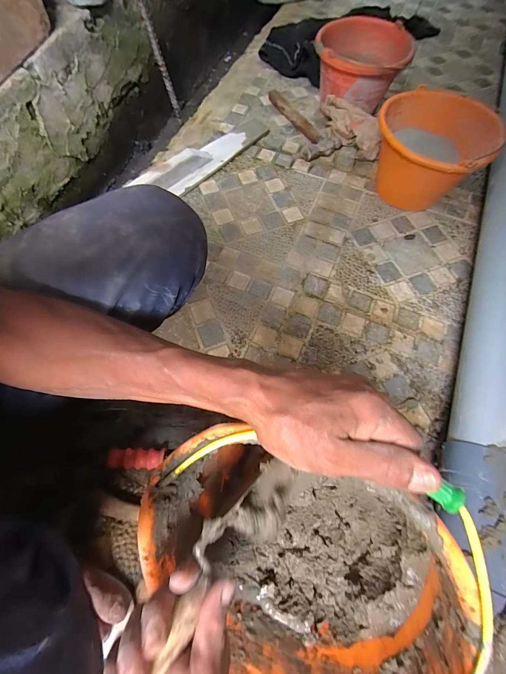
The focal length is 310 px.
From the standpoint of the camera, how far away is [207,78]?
1.34 m

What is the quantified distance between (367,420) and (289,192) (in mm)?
720

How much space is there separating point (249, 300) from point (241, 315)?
0.04m

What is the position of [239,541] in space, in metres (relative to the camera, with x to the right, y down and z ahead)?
(-0.018, 0.265, 0.404)

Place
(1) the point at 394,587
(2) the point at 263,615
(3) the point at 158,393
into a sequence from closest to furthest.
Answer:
(3) the point at 158,393 < (1) the point at 394,587 < (2) the point at 263,615

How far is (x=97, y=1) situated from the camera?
749 millimetres

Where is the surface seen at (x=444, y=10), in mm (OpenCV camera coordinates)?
(757, -1296, 1243)

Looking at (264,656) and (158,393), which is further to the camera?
(264,656)

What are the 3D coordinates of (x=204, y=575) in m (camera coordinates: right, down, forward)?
(-0.045, 0.216, 0.283)

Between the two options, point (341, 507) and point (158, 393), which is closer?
point (158, 393)

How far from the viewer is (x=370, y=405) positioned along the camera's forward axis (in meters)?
0.21

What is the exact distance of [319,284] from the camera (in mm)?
680

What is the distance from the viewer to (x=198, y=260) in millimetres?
304

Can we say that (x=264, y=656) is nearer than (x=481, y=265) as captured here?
Yes

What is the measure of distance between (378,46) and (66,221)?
1.01 meters

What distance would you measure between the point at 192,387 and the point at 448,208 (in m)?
0.84

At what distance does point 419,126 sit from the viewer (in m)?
0.77

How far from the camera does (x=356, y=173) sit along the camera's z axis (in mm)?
831

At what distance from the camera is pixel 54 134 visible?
76.4 cm

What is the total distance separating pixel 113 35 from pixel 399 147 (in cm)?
83.2

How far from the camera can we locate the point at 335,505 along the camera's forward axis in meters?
0.40

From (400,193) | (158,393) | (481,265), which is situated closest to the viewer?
(158,393)

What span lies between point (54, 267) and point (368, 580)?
0.46 metres
